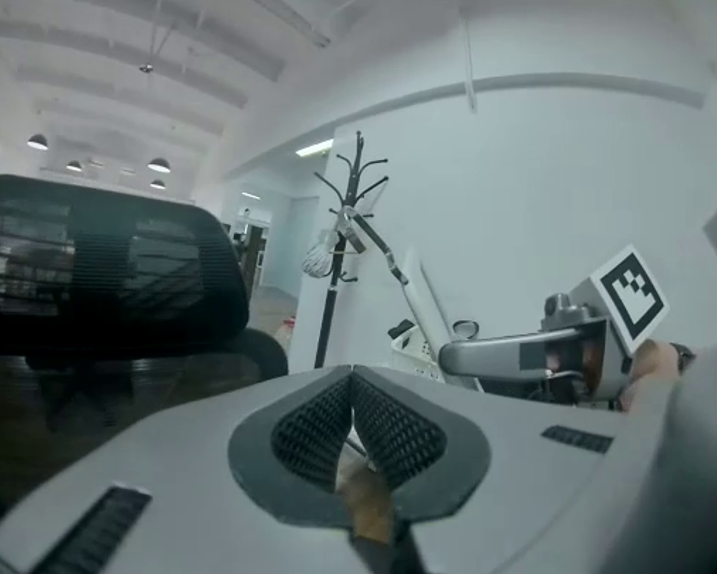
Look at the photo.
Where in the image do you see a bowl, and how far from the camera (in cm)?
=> I can't see the bowl here.
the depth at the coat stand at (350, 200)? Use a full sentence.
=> The coat stand at (350, 200) lies at roughly 93.5 centimetres from the camera.
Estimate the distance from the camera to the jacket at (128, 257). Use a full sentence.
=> I can't spot any jacket.
